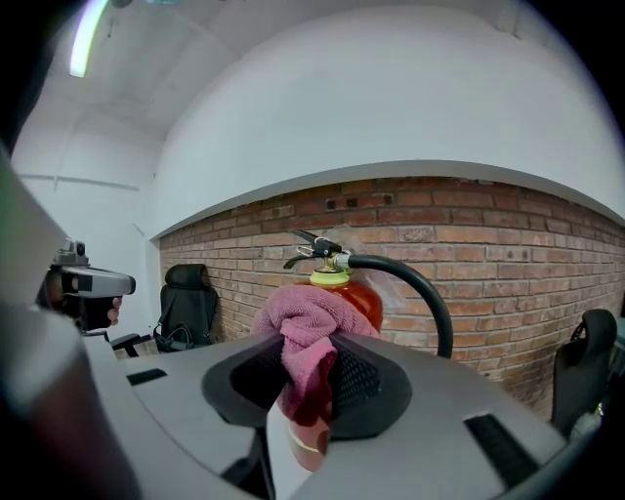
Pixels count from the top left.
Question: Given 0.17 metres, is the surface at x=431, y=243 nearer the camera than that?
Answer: nope

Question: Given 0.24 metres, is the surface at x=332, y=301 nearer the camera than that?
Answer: yep

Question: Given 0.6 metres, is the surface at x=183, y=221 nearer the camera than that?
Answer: nope

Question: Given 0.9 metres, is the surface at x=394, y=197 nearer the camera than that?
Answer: yep

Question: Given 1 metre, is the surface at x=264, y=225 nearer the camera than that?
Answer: yep

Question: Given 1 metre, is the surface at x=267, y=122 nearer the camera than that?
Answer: yep

